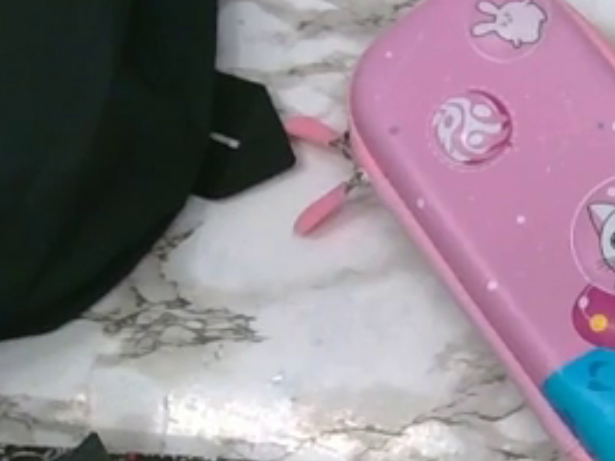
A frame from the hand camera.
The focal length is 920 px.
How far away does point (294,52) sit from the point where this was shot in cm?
41.2 cm

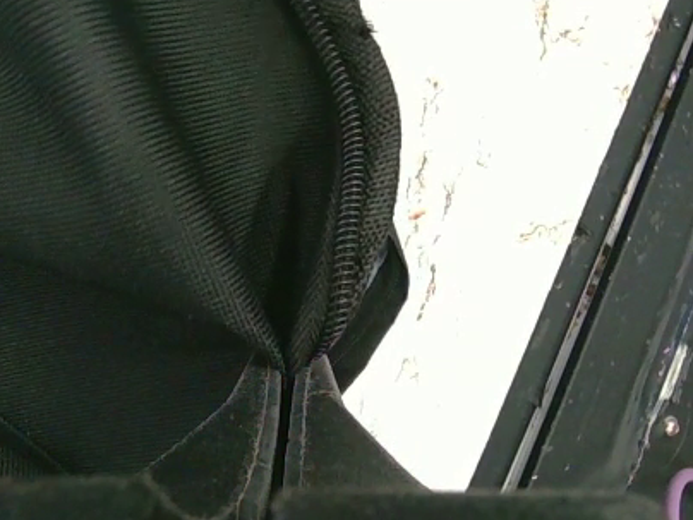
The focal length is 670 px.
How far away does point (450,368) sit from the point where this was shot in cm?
35.1 cm

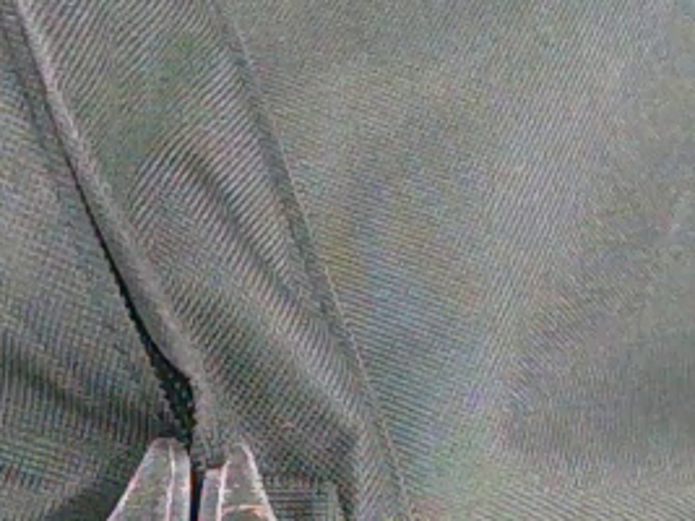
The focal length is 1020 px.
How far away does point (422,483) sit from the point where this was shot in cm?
17.8 cm

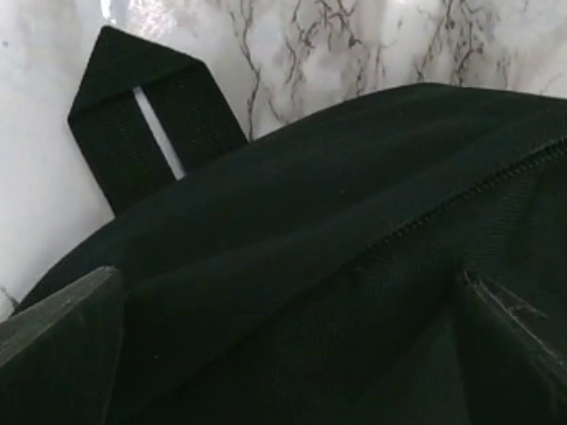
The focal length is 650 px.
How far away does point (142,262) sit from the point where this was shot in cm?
17.7 cm

